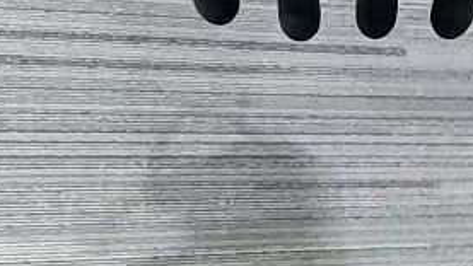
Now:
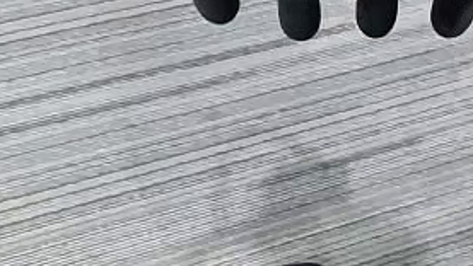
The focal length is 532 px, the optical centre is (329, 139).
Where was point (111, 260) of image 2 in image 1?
[101, 221]
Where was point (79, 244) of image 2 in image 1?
[72, 196]
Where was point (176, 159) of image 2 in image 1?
[193, 137]
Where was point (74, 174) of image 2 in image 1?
[87, 123]
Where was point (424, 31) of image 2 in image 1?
[471, 78]
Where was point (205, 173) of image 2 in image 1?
[218, 159]
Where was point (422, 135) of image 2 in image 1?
[443, 180]
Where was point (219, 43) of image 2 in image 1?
[267, 33]
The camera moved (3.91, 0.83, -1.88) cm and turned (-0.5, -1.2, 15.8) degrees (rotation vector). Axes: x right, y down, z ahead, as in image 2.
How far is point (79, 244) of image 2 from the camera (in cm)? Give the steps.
In image 1: (72, 196)
Lens distortion: small
With the camera's turn undone = (72, 196) rotated by (0.5, 1.2, -15.8) degrees = (110, 256)
Disparity in x = 110 - 79 = 31 px
Pixels from centre = 110 - 329 = -219 px
Depth = (focal length × move right - pixels from centre × move ahead) / disparity = (532 × 3.91 - (-219) × (-1.88)) / 31 = (2080.12 - 411.72) / 31 = 1668.4 / 31 = 53.8 cm
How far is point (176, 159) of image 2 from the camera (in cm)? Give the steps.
In image 1: (193, 137)
Lens distortion: small
With the camera's turn undone = (193, 137) rotated by (0.5, 1.2, -15.8) degrees = (209, 168)
Disparity in x = 209 - 176 = 33 px
Pixels from centre = 209 - 329 = -120 px
Depth = (focal length × move right - pixels from centre × move ahead) / disparity = (532 × 3.91 - (-120) × (-1.88)) / 33 = (2080.12 - 225.6) / 33 = 1854.52 / 33 = 56.2 cm
